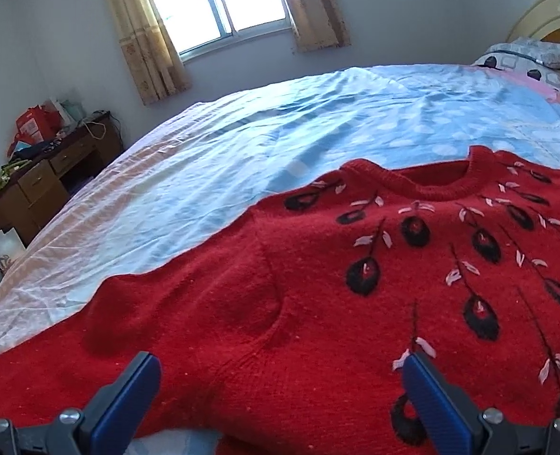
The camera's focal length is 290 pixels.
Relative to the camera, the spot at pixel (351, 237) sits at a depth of 19 centimeters.
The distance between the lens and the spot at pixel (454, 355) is 11 centimeters.
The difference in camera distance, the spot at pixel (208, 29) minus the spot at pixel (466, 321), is 154 centimeters.
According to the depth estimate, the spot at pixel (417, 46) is 152 centimeters from the camera.
